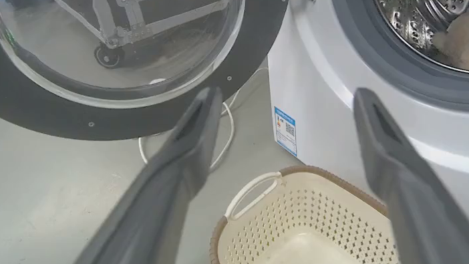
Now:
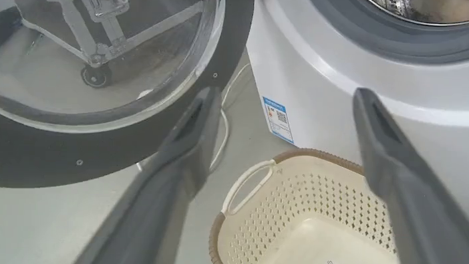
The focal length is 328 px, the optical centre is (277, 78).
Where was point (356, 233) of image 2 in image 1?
[347, 255]
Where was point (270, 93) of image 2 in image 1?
[281, 104]
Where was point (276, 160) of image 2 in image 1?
[282, 173]
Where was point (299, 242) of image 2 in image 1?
[291, 255]
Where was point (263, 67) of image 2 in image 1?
[280, 77]
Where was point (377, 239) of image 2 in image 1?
out of view
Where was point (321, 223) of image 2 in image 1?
[314, 239]
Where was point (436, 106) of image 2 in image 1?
[448, 148]
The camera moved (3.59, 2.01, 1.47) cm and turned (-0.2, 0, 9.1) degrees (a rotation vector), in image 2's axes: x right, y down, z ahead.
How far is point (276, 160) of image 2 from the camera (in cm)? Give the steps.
In image 1: (282, 173)
Lens distortion: small
Corrected for the turn = (282, 173) rotated by (0.2, 0, -9.1) degrees = (297, 170)
Shift in x = 297 - 276 = 21 px
Pixels from centre = 297 - 277 = 20 px
Depth = (focal length * move right - pixels from centre * move ahead) / shift = (328 * 3.59 - 20 * 1.47) / 21 = (1177.52 - 29.4) / 21 = 1148.12 / 21 = 54.7 cm
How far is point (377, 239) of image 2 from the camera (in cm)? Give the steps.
In image 1: out of view, so can't triangulate
Depth by eye: about 54.1 cm
